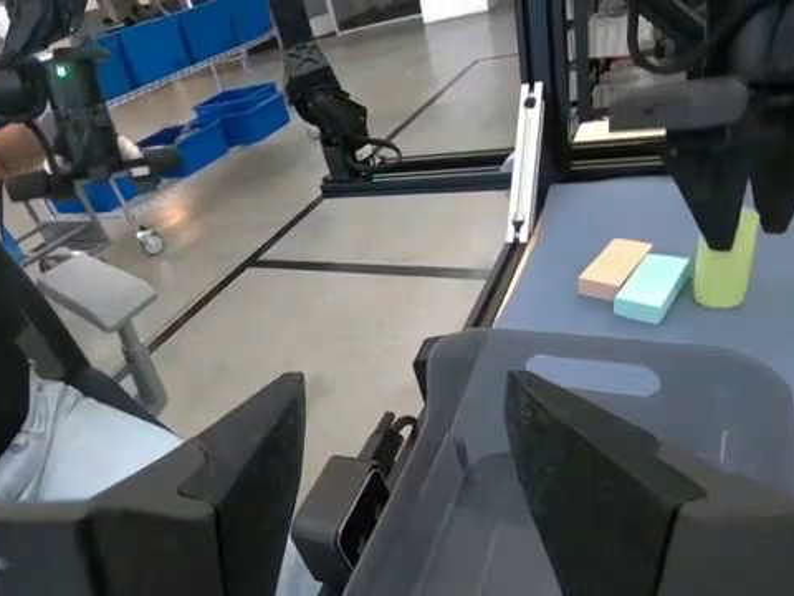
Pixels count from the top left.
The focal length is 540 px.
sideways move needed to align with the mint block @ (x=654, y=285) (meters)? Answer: 0.190 to the right
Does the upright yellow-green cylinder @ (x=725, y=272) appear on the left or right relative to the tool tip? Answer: right
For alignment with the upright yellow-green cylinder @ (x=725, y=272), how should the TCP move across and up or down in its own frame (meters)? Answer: 0.218 to the right; 0.042 down
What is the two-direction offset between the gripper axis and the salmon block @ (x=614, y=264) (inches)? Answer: 7.1 to the right; 2.2 down
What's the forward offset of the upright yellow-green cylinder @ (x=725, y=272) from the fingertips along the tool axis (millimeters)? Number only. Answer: 214
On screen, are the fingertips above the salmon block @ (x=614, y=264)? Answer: no
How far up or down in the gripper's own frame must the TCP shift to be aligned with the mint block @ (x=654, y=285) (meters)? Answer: 0.059 down
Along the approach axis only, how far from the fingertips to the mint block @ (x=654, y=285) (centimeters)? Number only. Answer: 23.7
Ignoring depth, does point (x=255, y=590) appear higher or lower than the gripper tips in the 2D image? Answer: lower
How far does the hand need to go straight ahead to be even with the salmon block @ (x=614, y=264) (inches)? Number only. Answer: 10.7
